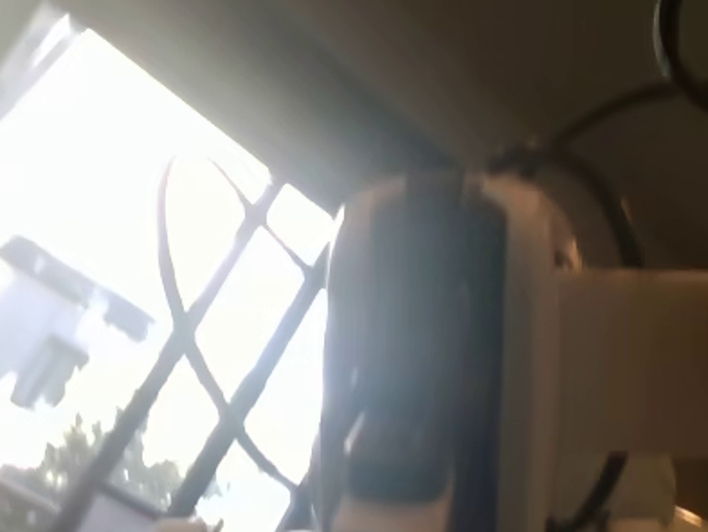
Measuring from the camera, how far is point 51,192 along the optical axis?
2.79 meters

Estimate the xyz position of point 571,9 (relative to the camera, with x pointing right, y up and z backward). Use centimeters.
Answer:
(41.6, 48.7, -208.6)

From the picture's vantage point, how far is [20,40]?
2.63m

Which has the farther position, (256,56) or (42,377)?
(42,377)

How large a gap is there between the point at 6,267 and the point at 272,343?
68.6cm

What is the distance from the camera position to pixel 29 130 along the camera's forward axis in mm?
2728

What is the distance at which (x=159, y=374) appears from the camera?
2.90m

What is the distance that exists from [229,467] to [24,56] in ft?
3.75

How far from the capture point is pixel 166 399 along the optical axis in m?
2.90

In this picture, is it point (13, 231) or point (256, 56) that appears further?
point (13, 231)

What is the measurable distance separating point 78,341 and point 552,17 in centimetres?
146.6

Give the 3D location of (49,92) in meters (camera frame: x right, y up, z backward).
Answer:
(-0.733, 0.417, -2.739)

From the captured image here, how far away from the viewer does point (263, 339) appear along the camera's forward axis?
9.693 feet

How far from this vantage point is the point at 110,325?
2882 millimetres

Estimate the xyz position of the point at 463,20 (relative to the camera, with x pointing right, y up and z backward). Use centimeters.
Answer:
(22.2, 49.3, -221.6)

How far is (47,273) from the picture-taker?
280.7 centimetres

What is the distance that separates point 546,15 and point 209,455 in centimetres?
145.0

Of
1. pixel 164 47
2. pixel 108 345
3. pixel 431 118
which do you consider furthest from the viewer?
pixel 108 345

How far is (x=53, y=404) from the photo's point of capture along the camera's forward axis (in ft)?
9.24

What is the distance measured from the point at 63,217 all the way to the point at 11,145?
0.22 m

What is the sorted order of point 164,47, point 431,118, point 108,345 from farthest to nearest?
1. point 108,345
2. point 431,118
3. point 164,47

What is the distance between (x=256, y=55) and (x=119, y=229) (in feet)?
2.27
